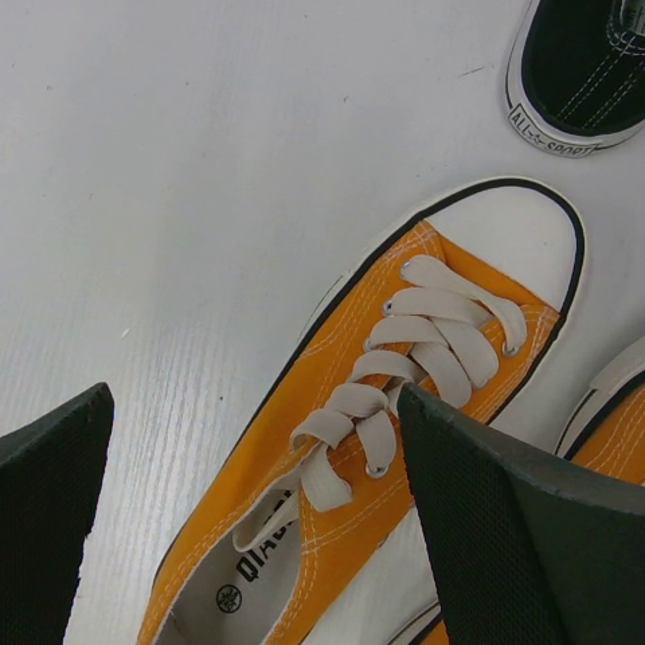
### Horizontally in the camera view, the space between the orange shoe @ x=389, y=328 and the black canvas sneaker @ x=594, y=63 lies on which side of the black canvas sneaker @ x=594, y=63, left or right?
left

### To push the orange shoe @ x=389, y=328 toward the black canvas sneaker @ x=594, y=63, which side of the orange shoe @ x=389, y=328 does my hand go on, left or right, from the camera's view?
left

